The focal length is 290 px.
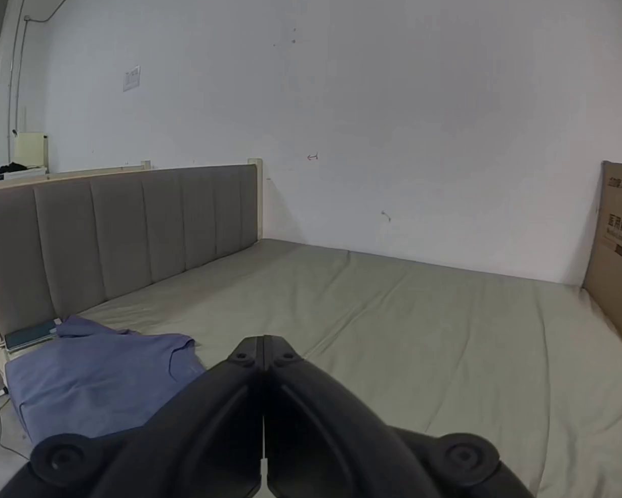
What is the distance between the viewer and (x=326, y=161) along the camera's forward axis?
1179 mm

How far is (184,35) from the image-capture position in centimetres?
124.9

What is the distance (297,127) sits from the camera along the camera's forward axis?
1.181 m

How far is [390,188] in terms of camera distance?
1.108 meters

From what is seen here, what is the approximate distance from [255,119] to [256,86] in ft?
0.526

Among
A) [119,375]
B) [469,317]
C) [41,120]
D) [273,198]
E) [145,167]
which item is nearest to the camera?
[119,375]

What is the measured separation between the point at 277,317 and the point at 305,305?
97 mm

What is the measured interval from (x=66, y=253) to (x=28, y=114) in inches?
157.59

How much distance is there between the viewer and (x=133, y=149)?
1649 millimetres

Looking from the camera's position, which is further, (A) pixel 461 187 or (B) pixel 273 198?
(B) pixel 273 198

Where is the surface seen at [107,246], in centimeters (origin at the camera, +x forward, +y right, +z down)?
(63.3, -53.8, 0.3)

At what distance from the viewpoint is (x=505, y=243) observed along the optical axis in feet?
3.205

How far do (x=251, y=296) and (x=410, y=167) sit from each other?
2.503ft

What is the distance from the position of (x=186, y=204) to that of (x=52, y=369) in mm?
655

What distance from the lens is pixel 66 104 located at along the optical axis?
6.481ft

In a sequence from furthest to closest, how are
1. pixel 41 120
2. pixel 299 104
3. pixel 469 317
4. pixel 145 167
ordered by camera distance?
pixel 41 120, pixel 145 167, pixel 299 104, pixel 469 317

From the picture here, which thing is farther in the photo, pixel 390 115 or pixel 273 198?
pixel 273 198

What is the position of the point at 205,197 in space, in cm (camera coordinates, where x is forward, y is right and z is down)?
(95.9, -37.4, -18.1)

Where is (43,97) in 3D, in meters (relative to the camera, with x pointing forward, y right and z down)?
(2.245, -3.460, -1.956)

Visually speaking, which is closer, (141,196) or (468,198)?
(141,196)

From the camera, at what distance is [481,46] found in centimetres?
79.8

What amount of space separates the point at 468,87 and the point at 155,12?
1941 millimetres

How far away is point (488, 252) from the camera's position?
1.014 m
